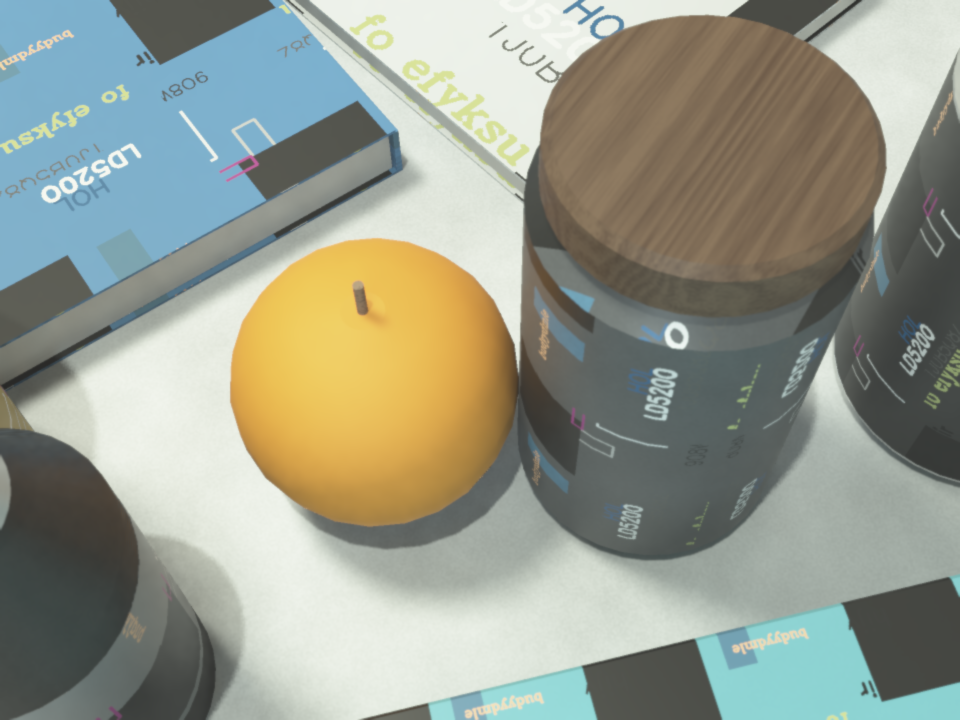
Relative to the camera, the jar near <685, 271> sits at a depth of 0.200 meters.
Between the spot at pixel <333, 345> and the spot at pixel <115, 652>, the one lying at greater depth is the spot at pixel <333, 345>.
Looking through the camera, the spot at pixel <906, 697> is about 0.231 meters away.
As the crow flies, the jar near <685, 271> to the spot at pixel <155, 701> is 0.143 meters.
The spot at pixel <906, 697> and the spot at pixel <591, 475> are 0.079 meters apart.
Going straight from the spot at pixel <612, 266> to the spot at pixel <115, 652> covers 0.116 meters.
